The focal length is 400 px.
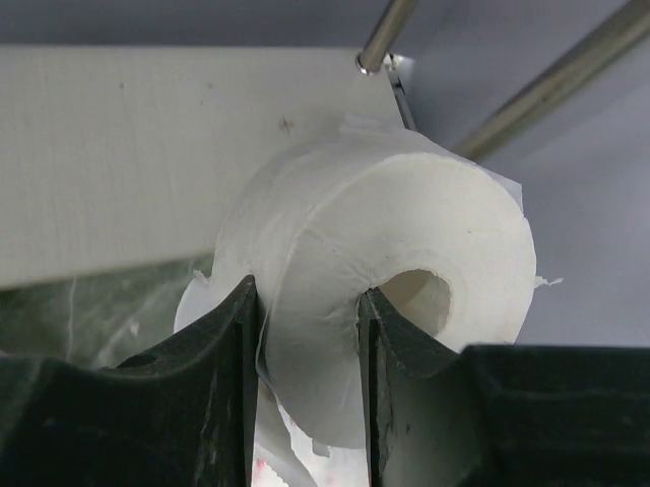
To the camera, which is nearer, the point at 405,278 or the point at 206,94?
the point at 405,278

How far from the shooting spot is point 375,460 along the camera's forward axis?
103mm

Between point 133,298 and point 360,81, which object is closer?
point 133,298

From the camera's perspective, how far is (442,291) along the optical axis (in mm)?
148

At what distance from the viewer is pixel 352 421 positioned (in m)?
0.14

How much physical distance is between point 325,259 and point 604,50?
191 mm

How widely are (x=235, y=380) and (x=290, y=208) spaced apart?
0.203 feet

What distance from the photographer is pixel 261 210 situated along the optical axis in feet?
0.51

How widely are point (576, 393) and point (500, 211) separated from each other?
0.12m

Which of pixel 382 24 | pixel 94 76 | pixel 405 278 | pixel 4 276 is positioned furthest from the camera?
pixel 382 24

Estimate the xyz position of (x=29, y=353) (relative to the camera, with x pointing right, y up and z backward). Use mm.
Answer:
(-250, -93, -326)

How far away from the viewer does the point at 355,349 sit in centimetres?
13.4

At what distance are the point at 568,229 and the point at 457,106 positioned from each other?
0.20m

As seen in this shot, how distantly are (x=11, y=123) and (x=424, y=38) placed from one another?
0.46 metres

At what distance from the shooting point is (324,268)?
122mm

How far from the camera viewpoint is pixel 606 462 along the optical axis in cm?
2.9

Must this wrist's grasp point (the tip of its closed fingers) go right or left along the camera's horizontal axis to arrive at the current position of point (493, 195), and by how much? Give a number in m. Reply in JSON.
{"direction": "right", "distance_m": 0.059}

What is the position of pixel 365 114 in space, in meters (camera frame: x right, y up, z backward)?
(0.034, 0.134, -0.423)

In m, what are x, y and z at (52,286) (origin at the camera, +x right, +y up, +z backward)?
(-0.245, -0.040, -0.345)

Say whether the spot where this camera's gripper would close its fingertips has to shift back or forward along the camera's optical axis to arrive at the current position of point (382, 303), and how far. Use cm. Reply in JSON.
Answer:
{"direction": "back", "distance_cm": 3.3}

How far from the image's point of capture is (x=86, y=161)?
32.1 centimetres

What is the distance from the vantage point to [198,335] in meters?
0.09

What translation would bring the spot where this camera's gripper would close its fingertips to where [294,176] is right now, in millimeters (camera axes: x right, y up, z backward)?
(-11, 41, 0)

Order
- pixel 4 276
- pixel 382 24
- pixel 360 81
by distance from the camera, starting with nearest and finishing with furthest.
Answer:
pixel 4 276 → pixel 382 24 → pixel 360 81

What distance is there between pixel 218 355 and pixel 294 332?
47mm

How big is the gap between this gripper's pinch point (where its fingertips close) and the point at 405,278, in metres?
0.03

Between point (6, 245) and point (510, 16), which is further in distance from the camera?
point (510, 16)
